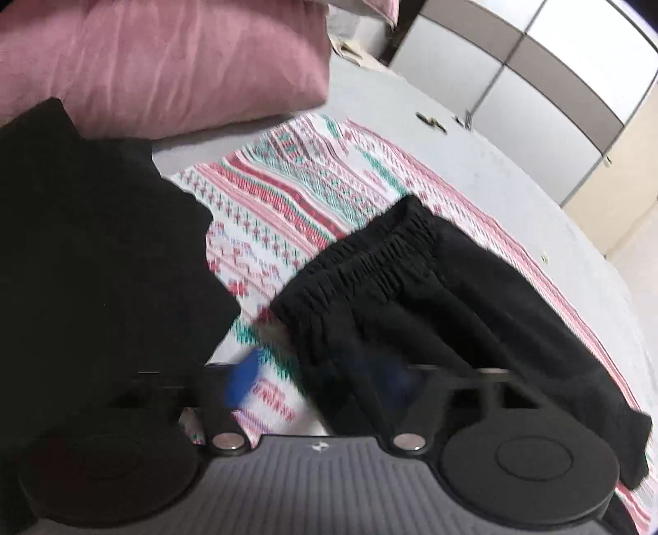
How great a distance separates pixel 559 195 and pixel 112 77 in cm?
215.6

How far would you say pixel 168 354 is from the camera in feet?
0.46

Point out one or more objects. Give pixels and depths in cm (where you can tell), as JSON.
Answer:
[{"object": "grey bed sheet", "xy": [494, 165]}, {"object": "wardrobe", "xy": [535, 82], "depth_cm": 123.0}, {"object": "pink pillow", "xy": [165, 62], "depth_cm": 17.3}]

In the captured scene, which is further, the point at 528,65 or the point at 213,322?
the point at 528,65

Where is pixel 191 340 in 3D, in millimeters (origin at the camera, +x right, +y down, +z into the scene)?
(-73, 31, 151)

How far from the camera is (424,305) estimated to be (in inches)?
8.96

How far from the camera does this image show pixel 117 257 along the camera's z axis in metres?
0.14

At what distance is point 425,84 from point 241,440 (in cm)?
208.8

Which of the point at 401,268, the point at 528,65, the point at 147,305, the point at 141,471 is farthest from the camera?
the point at 528,65

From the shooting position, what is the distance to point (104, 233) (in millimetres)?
144

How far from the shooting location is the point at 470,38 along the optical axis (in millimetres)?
1280

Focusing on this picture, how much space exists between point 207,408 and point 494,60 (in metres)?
2.10

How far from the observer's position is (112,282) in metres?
0.14

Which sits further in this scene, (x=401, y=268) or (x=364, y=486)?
(x=401, y=268)

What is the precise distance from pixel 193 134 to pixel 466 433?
33.7cm

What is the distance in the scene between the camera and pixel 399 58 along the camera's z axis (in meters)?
1.56

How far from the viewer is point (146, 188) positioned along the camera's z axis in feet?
0.57

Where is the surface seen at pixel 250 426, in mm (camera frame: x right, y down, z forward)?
(-44, 81, 157)
